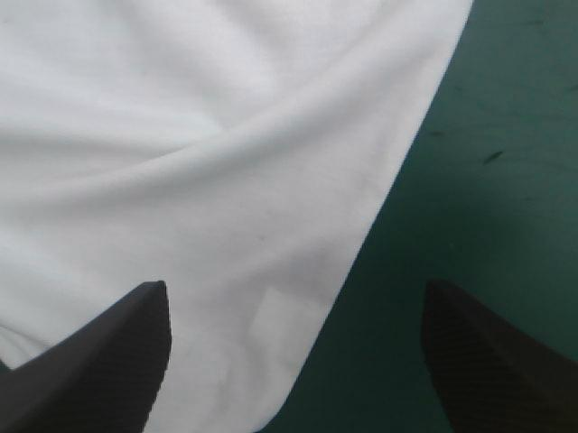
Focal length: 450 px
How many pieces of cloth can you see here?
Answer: I can see one piece of cloth.
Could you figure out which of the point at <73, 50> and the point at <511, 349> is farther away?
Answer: The point at <73, 50>
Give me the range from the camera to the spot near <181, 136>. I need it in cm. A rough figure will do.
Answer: 16 cm
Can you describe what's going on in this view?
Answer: A pale, white or light grey cloth with soft folds lies on a dark green surface. Two dark gripper fingers reach in from the lower left and lower right corners, and the picture is slightly blurry.
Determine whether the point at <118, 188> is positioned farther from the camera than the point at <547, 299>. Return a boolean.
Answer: True
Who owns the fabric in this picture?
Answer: I can't tell from the photo who owns the fabric.
